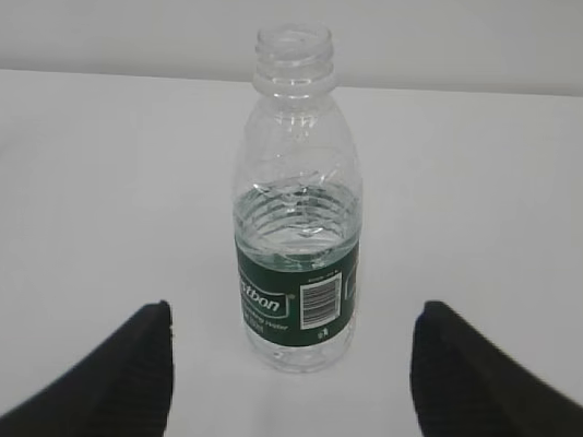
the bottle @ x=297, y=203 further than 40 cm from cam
Nope
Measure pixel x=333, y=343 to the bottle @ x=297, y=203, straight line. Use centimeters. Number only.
8.8
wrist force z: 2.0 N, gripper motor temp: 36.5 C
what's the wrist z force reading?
2.0 N
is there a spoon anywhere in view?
No, there's no spoon in view.
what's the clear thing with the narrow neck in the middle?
It's a clear plastic bottle.
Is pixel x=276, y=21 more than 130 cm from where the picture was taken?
Nope
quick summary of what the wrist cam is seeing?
An uncapped clear plastic bottle with a green label stands on a white surface, with two dark gripper fingers at the lower edges.
